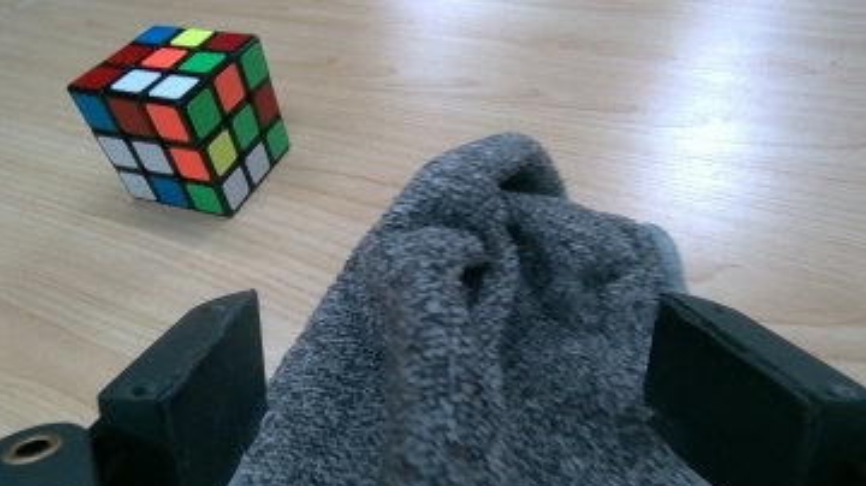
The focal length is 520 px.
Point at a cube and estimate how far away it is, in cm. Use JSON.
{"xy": [179, 104], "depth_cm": 19.4}
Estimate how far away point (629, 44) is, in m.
0.30
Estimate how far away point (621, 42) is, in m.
0.30
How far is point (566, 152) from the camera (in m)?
0.24
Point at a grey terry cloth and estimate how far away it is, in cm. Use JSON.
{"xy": [458, 455], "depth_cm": 9.9}
